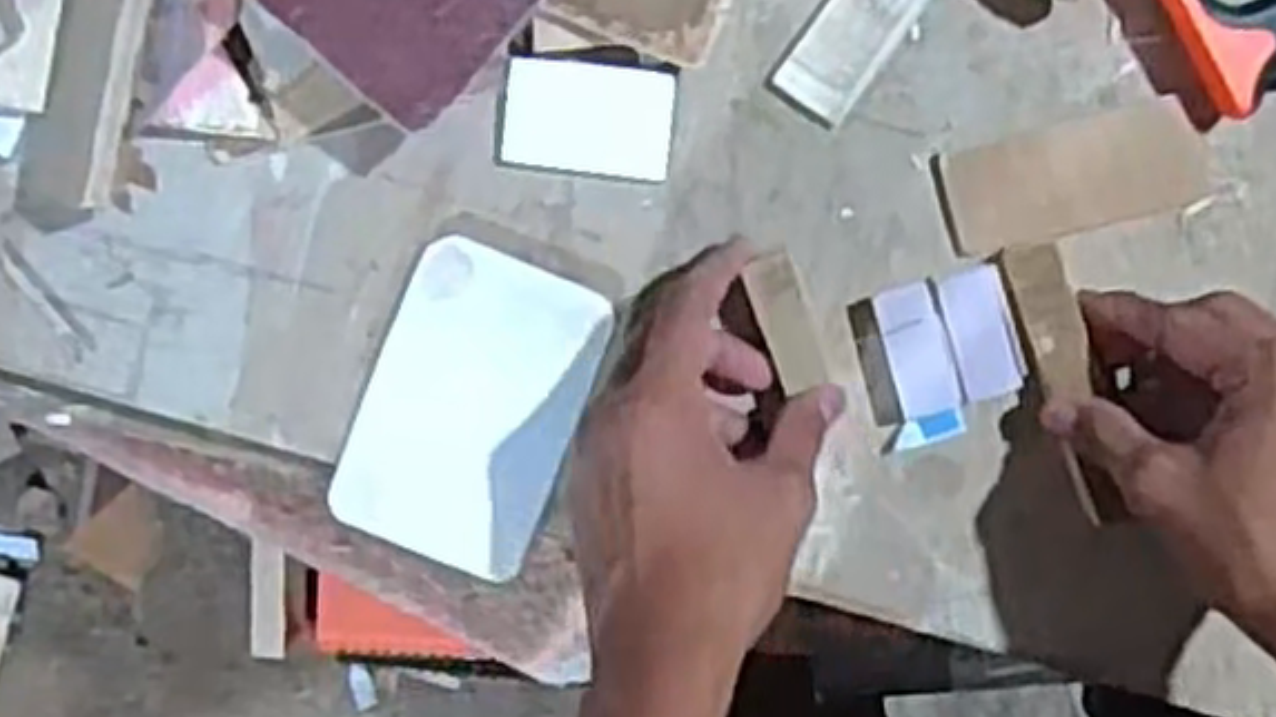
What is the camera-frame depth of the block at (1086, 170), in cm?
59.6
